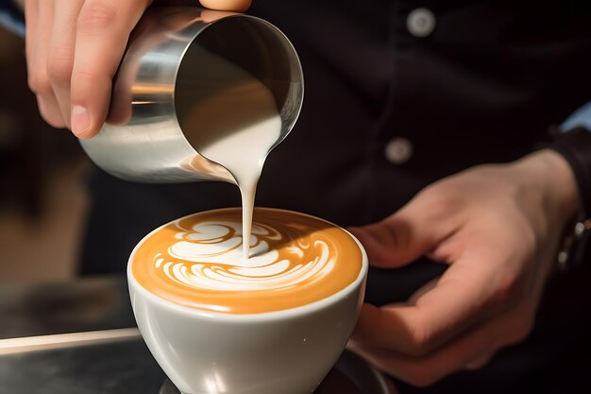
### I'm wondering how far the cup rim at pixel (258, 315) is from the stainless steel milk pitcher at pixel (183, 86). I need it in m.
The stainless steel milk pitcher at pixel (183, 86) and the cup rim at pixel (258, 315) are 0.110 meters apart.

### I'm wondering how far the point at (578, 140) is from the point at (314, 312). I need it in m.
The point at (314, 312) and the point at (578, 140) are 0.259 meters apart.

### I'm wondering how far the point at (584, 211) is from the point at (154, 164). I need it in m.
The point at (154, 164) and the point at (584, 211) are 0.264 meters apart.

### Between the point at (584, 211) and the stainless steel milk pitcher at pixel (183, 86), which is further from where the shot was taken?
Of the stainless steel milk pitcher at pixel (183, 86) and the point at (584, 211), the more remote from the camera is the point at (584, 211).

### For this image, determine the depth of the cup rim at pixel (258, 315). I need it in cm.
The cup rim at pixel (258, 315) is at a depth of 40.2 centimeters.

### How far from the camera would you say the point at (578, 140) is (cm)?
The point at (578, 140) sits 60.3 centimeters from the camera.

